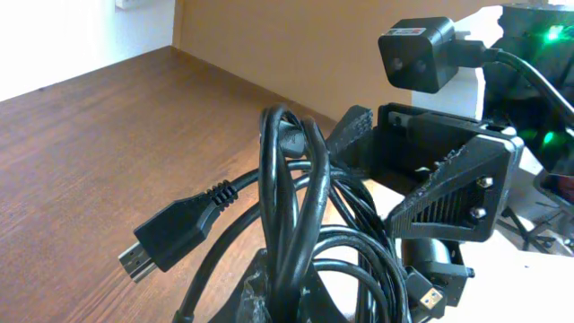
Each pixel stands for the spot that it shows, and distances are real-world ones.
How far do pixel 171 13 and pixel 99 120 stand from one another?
481 mm

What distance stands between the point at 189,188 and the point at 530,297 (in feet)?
1.651

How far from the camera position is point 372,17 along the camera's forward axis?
728mm

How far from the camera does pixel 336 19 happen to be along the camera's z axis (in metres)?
0.758

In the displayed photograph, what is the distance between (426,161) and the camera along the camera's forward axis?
210 mm

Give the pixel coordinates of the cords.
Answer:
[287, 179]

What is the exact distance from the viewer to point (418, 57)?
18.0cm

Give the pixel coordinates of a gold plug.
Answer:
[429, 296]

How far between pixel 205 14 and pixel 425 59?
0.858m

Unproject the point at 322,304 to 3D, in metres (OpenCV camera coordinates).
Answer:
(0.007, 0.030, 0.061)

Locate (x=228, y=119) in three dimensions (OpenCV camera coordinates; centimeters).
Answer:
(-14.8, -10.5, 72.5)

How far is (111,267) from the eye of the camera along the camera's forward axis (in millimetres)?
379

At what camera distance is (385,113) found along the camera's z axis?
0.238 metres

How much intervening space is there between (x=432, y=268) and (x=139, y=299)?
358 millimetres

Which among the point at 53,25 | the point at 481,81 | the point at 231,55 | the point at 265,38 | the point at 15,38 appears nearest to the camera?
the point at 481,81

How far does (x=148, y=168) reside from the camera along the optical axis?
0.527 m

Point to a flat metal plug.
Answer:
(144, 257)

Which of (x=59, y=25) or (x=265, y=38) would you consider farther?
(x=265, y=38)

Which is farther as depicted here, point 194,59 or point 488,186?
point 194,59

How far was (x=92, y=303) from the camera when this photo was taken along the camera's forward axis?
0.342 meters
